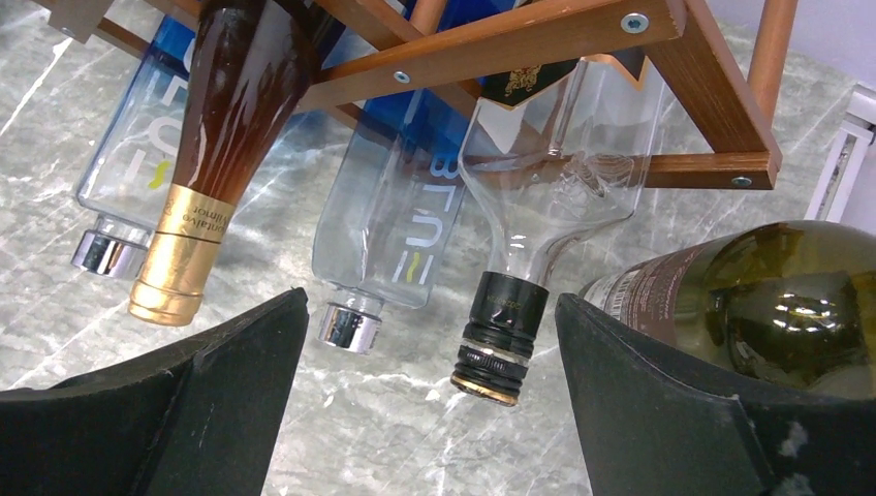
Is the brown wooden wine rack at pixel [549, 31] beyond where the jaws end up after a 4.4 cm advance along their pointing direction? Yes or no?
yes
Is the brown wooden wine rack at pixel [549, 31] left or right of the gripper, and by how much?
3.8 cm to the right
Work out how far the gripper fingertips are from the dark wine bottle at pixel [758, 299].
roughly 10.9 cm
